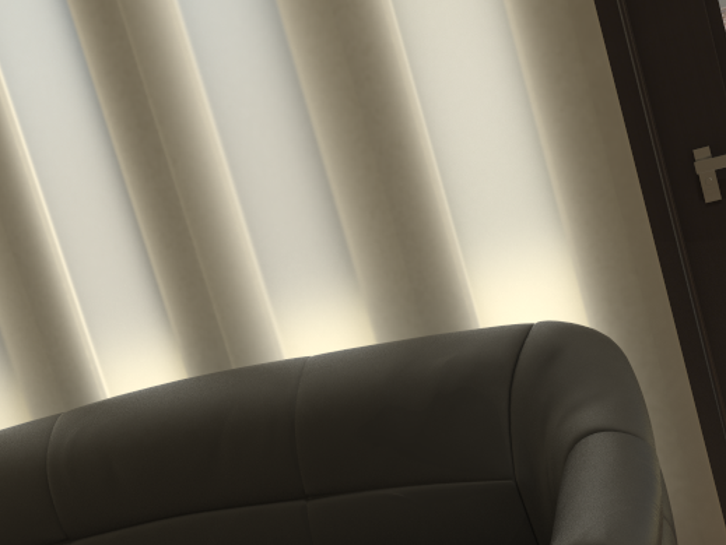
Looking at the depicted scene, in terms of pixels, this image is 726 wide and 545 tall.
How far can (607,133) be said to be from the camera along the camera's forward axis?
3.03 metres

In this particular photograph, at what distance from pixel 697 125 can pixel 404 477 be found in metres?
1.08

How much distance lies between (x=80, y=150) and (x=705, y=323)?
5.55 ft

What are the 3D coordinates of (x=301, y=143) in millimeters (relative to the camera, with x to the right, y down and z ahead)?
(-160, -332, 3213)

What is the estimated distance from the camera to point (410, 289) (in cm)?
323

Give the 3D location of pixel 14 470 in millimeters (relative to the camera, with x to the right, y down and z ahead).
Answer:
(-918, 521, 3191)

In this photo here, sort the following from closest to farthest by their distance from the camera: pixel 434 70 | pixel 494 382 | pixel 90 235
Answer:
pixel 494 382 < pixel 434 70 < pixel 90 235

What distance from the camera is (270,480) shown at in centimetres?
296

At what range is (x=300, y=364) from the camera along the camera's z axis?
10.1 feet

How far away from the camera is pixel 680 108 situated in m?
3.02

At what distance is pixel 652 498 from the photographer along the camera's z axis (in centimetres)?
240

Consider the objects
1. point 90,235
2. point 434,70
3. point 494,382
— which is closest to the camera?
point 494,382

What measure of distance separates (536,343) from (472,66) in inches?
27.4

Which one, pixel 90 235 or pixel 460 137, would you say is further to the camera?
pixel 90 235

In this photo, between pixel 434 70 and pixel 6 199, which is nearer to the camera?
pixel 434 70

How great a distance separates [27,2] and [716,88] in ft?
5.83

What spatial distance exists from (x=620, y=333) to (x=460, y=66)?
2.51 ft

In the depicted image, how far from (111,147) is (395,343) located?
97 centimetres

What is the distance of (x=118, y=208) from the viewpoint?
133 inches

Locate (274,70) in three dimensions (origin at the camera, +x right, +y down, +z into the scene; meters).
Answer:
(-0.23, -0.51, 3.19)

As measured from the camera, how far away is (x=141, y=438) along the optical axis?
10.1ft

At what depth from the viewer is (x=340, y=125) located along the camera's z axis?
318cm

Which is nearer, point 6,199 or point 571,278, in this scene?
point 571,278
